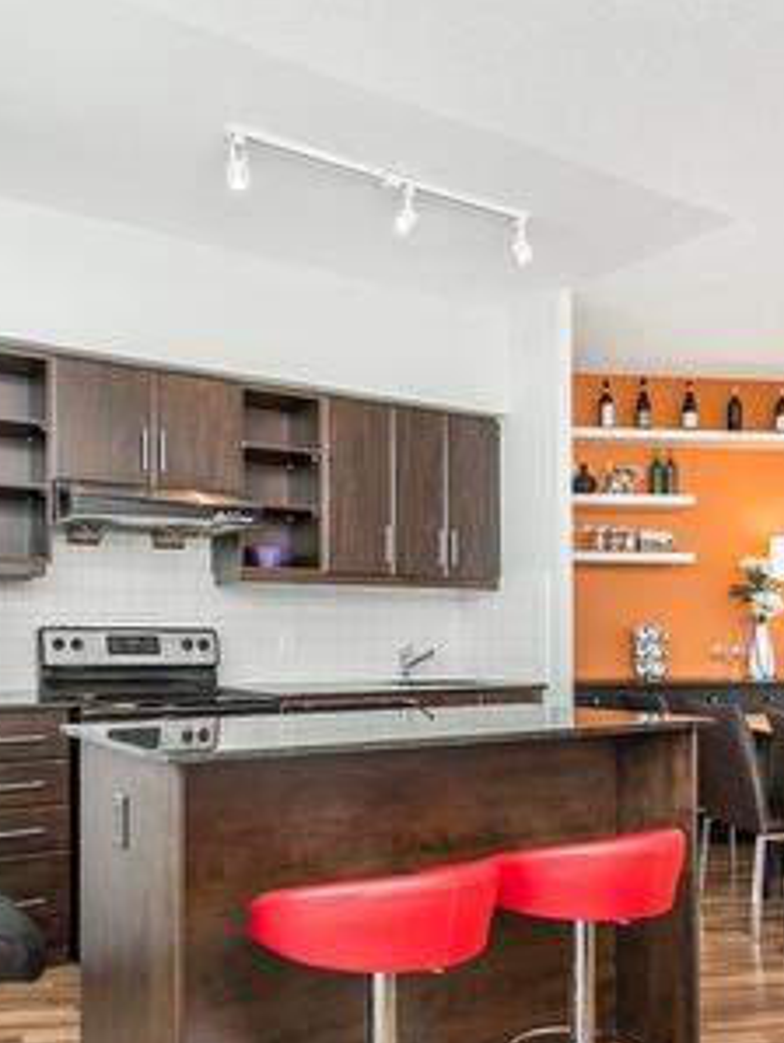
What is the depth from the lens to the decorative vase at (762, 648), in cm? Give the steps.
Edge pixels: (759, 622), (762, 680)
Real span across the view ≈ 35.9 cm
Span in the image = √((762 − 759)² + (680 − 622)²) = 58 px
Focal length ≈ 970 px
Depth = focal length × real span ÷ span in the image = 970 × 35.9 ÷ 58 = 600.4 cm
